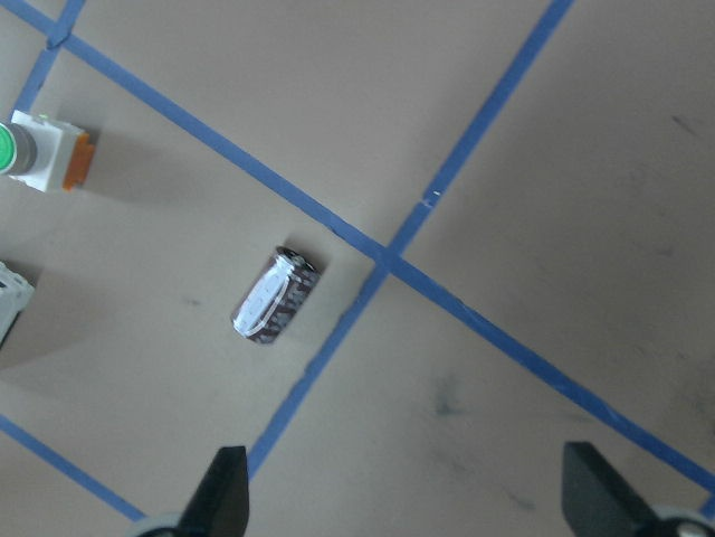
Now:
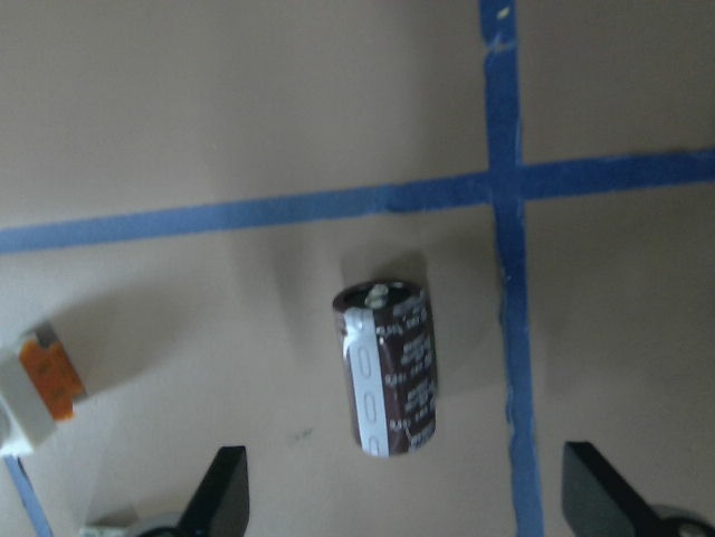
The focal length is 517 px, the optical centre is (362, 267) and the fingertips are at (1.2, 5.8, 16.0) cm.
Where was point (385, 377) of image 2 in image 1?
[276, 297]
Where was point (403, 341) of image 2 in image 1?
[297, 287]
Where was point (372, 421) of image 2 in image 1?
[250, 313]
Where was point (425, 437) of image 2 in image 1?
[266, 341]
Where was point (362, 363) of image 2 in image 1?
[269, 282]
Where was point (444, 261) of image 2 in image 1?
[337, 270]
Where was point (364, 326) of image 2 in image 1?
[286, 267]
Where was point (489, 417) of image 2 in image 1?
[298, 361]
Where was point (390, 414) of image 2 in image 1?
[263, 315]
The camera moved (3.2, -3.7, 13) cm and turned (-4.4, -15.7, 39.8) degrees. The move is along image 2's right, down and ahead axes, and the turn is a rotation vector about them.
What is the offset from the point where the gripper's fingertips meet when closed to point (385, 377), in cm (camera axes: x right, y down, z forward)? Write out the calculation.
In image 1: (276, 297)
Lens distortion: small
Without the rotation = (276, 297) rotated by (4.4, 15.7, -39.8) degrees = (433, 260)
Shift in y = 260 − 377 = -117 px
Pixels from centre = 260 − 267 = -7 px
Depth = (focal length × move down − pixels from centre × move ahead) ÷ shift = (517 × (-3.7) − (-7) × 13) ÷ (-117) = (-1912.9 − (-91)) ÷ (-117) = -1821.9 ÷ (-117) = 15.6 cm
Right of the camera = (x − centre x) × depth ÷ focal length = (385 − 362) × 15.6 ÷ 517 = 0.7 cm
Down from the camera = (y − centre y) × depth ÷ focal length = (377 − 267) × 15.6 ÷ 517 = 3.3 cm
From the fingertips = (right, down, depth) − fingertips = (0.7, 3.3, 15.6) − (1.2, 5.8, 16.0) = (-0.5, -2.5, -0.4) cm
Between the fingers? no
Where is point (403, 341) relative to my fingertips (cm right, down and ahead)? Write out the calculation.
In image 1: (297, 287)
Lens distortion: small
Without the rotation = (297, 287) rotated by (4.4, 15.7, -39.8) degrees = (443, 240)
Shift in y = 240 − 341 = -101 px
Pixels from centre = 240 − 267 = -27 px
Depth = (focal length × move down − pixels from centre × move ahead) ÷ shift = (517 × (-3.7) − (-27) × 13) ÷ (-101) = (-1912.9 − (-351)) ÷ (-101) = -1561.9 ÷ (-101) = 15.5 cm
Right of the camera = (x − centre x) × depth ÷ focal length = (403 − 362) × 15.5 ÷ 517 = 1.2 cm
Down from the camera = (y − centre y) × depth ÷ focal length = (341 − 267) × 15.5 ÷ 517 = 2.2 cm
From the fingertips = (right, down, depth) − fingertips = (1.2, 2.2, 15.5) − (1.2, 5.8, 16.0) = (0.0, -3.6, -0.5) cm
Between the fingers? no
